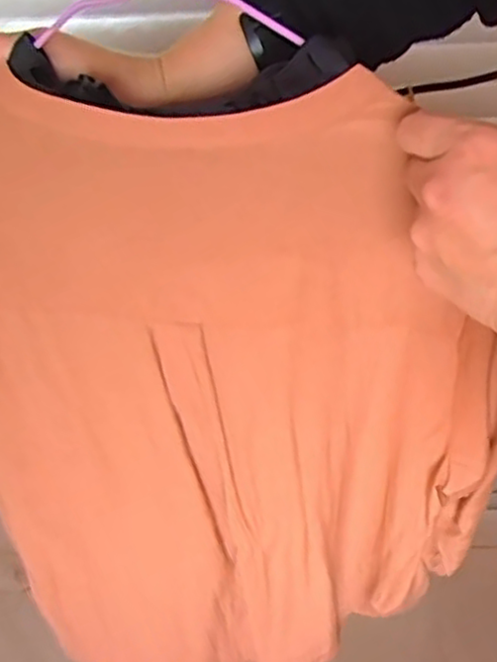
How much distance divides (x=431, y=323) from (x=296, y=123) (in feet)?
0.477

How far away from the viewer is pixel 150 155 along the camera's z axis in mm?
392

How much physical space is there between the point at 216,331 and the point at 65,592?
34.0 cm

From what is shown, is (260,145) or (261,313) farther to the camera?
(261,313)

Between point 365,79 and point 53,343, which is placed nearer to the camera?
point 365,79

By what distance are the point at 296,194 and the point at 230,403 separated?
0.170 meters

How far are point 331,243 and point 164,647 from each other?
48.8cm

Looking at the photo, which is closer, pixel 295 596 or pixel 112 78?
pixel 112 78

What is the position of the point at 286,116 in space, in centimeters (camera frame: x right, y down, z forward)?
(2.0, -10.8, 36.6)

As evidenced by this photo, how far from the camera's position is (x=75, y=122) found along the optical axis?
0.389 meters

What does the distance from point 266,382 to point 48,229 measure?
0.167m

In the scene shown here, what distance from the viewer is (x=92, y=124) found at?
0.387 meters

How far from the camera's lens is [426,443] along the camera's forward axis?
1.612 feet

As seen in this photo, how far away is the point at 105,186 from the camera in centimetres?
40.8

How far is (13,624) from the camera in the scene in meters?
1.330

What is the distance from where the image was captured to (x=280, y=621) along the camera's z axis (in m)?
0.695

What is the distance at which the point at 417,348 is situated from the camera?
438 mm

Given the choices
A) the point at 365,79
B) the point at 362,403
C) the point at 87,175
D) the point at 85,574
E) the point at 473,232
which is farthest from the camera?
the point at 85,574

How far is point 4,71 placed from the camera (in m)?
0.394

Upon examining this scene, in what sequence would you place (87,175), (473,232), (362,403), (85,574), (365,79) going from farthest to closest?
(85,574) > (362,403) > (87,175) > (365,79) > (473,232)

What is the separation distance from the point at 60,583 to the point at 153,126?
0.441 m

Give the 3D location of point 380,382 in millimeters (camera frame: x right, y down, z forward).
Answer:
(88, 35, 460)

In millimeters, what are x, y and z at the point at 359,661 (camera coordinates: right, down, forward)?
(247, 734, 1486)
